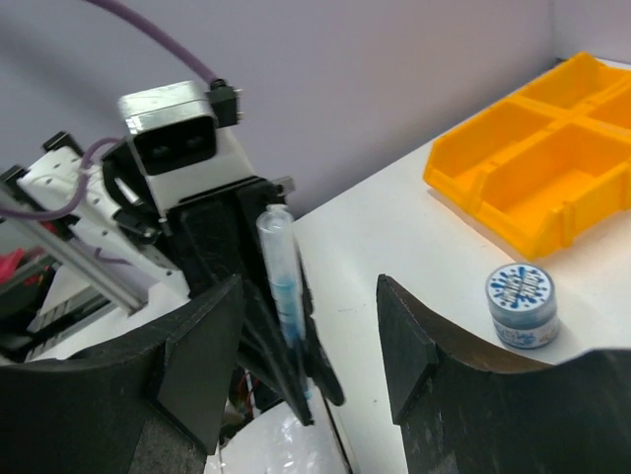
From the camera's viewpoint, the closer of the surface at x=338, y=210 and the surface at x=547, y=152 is the surface at x=547, y=152.
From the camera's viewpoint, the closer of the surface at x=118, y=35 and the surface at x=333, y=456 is the surface at x=333, y=456.
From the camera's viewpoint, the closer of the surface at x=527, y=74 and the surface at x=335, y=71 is the surface at x=335, y=71.
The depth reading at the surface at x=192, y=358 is 9.2 cm.
